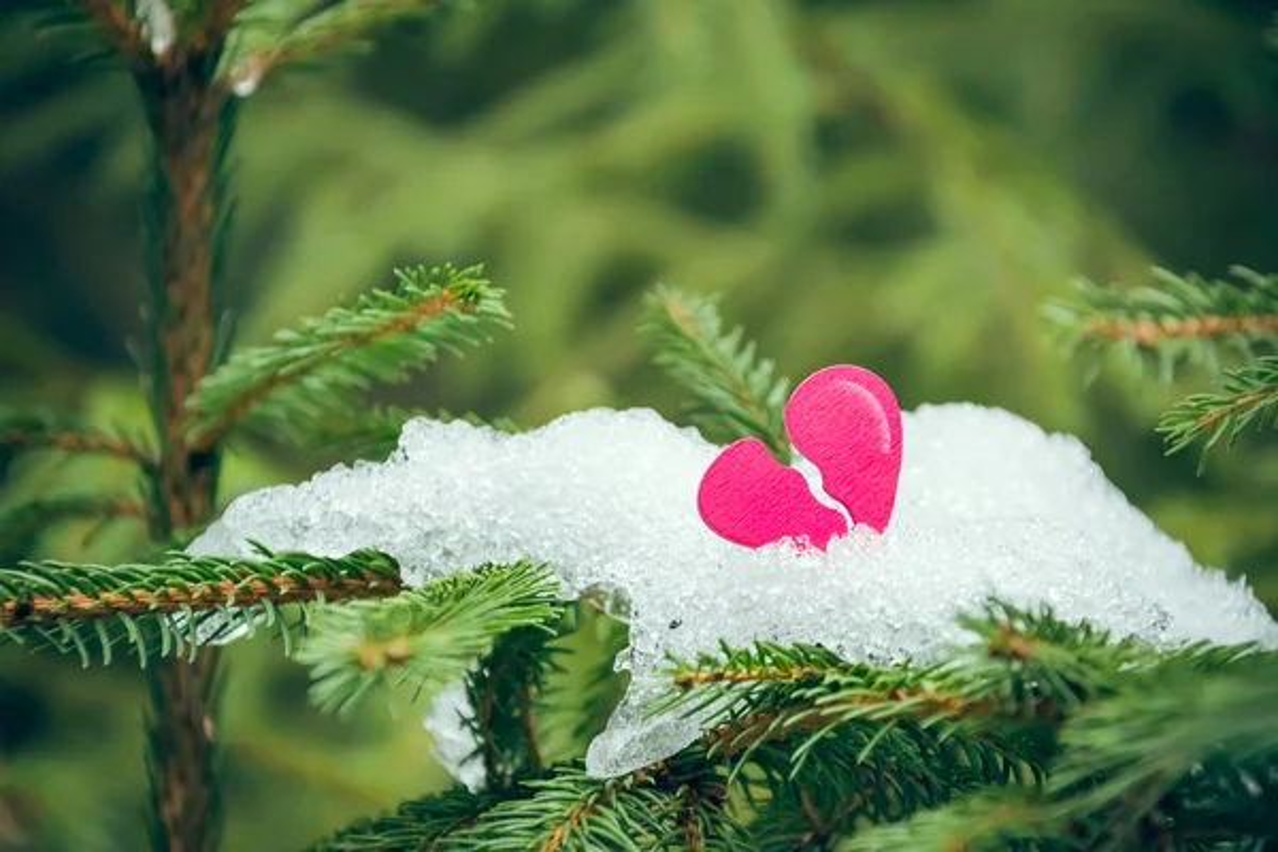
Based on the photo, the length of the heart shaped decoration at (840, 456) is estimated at 4.8 centimetres.
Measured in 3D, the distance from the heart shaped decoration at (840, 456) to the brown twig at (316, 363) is 12.6 centimetres.
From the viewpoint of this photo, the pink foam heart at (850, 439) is 40.3 centimetres away.
